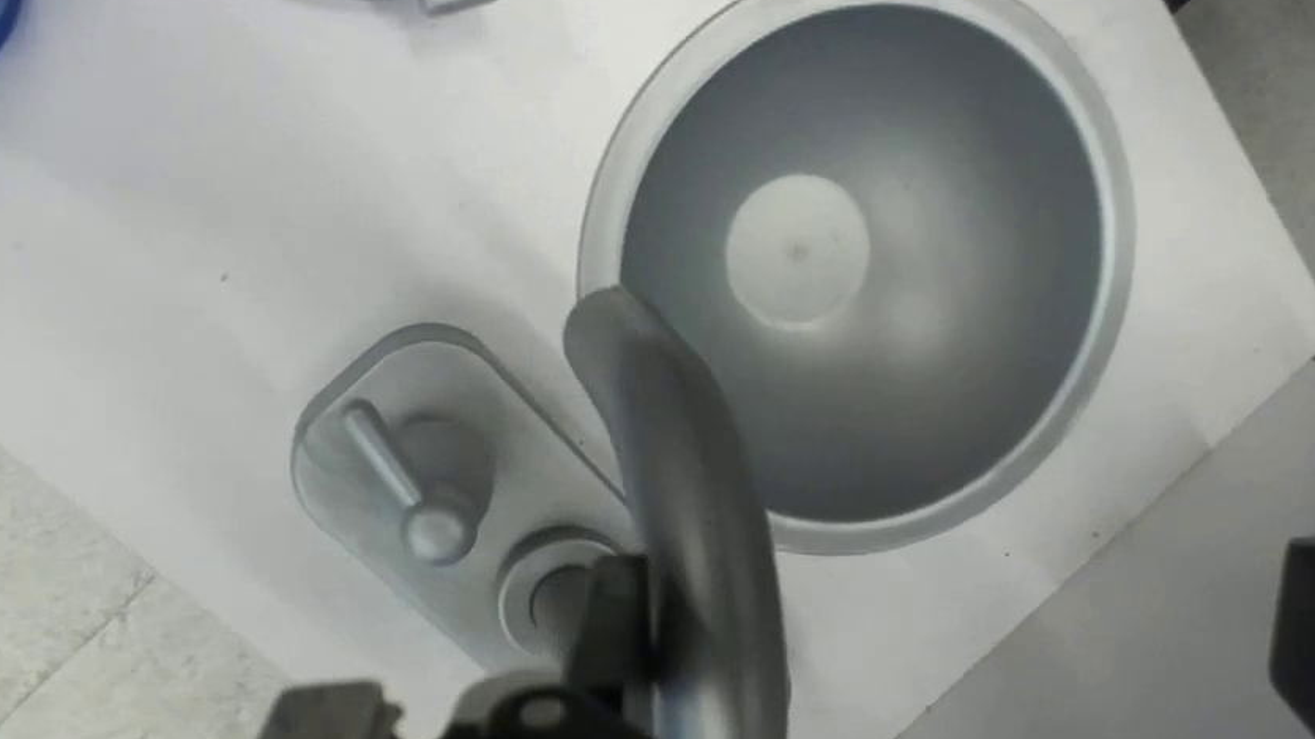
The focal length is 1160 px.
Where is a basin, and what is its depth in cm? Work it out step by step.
Pixel: (863, 205)
Opposite edges: (713, 19), (1046, 455)
Size in the image = sqrt((1046 - 713)**2 + (455 - 19)**2) = 549 px
Actual size ~ 15.5 cm
Distance from the camera = focal length * actual size / size in the image = 1160 * 15.5 / 549 = 32.8 cm
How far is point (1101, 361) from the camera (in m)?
0.344
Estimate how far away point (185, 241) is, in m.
0.274
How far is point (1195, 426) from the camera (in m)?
0.367
